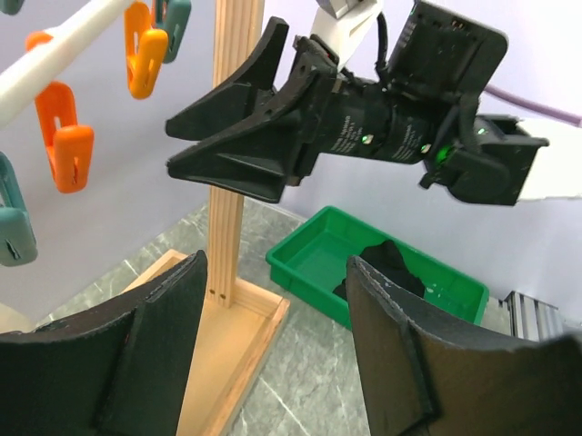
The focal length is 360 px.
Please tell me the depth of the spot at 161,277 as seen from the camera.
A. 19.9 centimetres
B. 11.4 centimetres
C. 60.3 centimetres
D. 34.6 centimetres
B.
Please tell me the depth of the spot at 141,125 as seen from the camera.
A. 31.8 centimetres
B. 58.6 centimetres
B.
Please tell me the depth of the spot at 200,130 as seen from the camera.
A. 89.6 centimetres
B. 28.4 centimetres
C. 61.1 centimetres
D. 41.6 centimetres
B.
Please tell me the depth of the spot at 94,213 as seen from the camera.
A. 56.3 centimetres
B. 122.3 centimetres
A.
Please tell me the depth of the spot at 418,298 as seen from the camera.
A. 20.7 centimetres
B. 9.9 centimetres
B.
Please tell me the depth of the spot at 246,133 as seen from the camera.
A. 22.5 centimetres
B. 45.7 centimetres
A.
